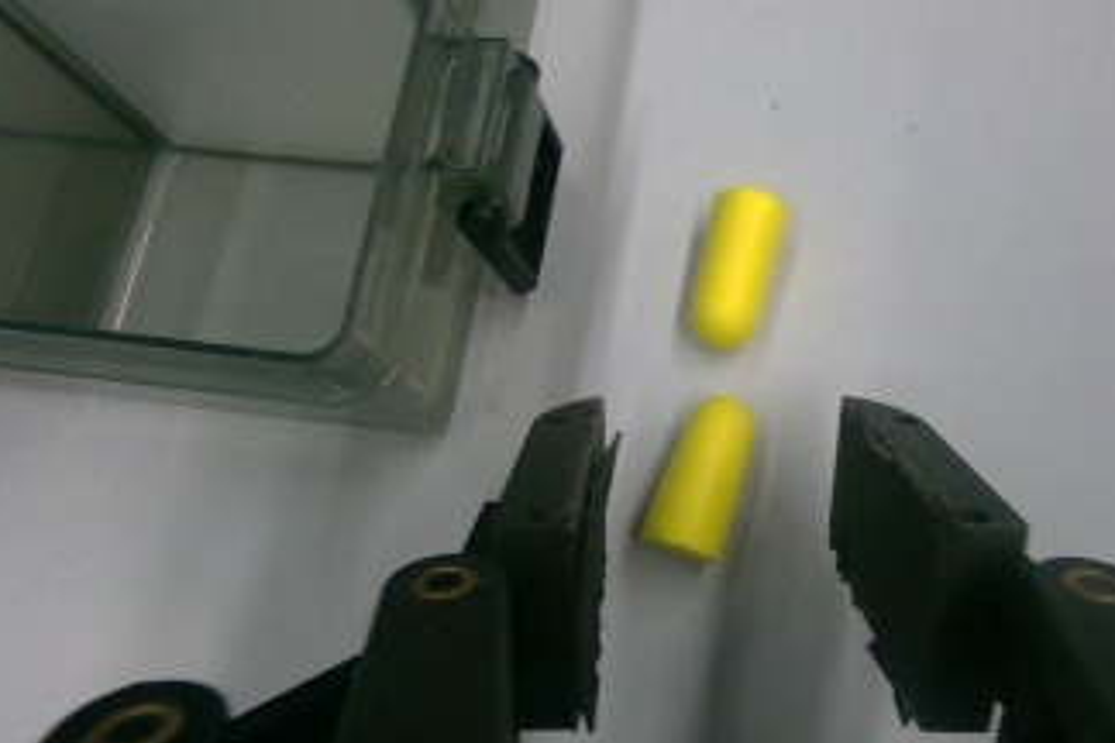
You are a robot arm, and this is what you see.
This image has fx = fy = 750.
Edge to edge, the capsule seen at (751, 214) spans 1 cm.
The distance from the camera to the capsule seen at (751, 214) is 12 cm.
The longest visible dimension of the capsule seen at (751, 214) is 3 cm.
